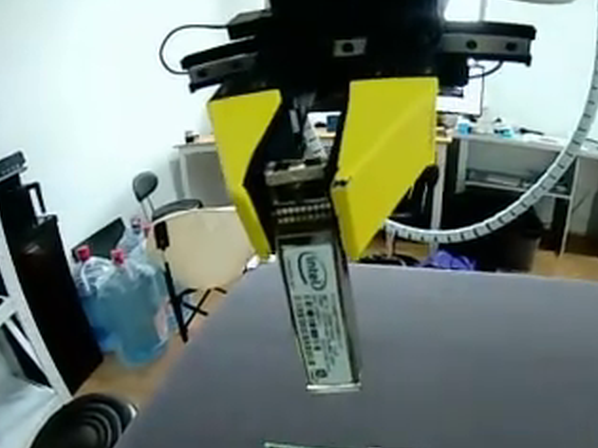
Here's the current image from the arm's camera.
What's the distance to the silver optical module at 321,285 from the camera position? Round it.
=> Its depth is about 9 centimetres.
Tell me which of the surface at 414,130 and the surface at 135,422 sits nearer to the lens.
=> The surface at 414,130, I think.
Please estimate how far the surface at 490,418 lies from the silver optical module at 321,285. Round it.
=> Looks like 29 centimetres.
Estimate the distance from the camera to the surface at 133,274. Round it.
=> About 162 centimetres.
